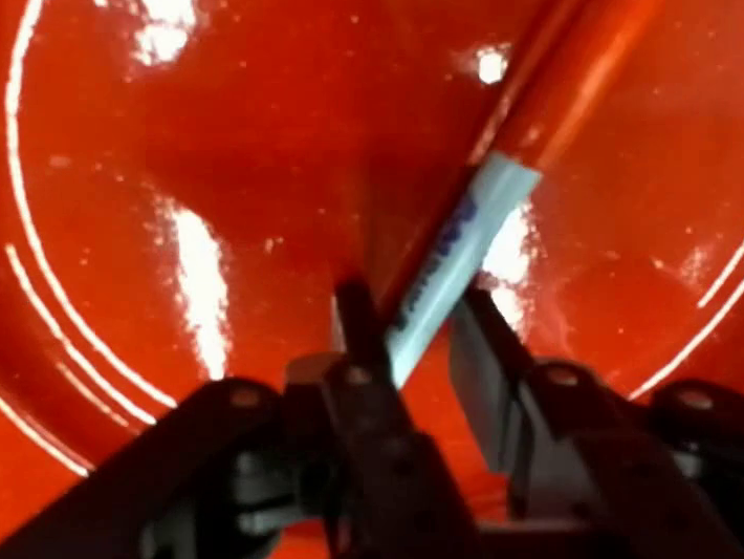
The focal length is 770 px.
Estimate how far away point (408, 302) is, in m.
0.160
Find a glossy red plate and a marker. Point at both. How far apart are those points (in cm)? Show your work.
Glossy red plate: at (40, 119), depth ≈ 14.3 cm
Marker: at (608, 3), depth ≈ 13.7 cm
Difference in the image plane ≈ 10.5 cm
Depth difference = 14.3 − 13.7 = 0.6 cm
Straight-line distance = √(difference in the image plane² + depth difference²) = √(10.5² + 0.6²) = 10.5 cm
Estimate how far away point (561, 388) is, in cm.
12.3
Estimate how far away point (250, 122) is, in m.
0.146
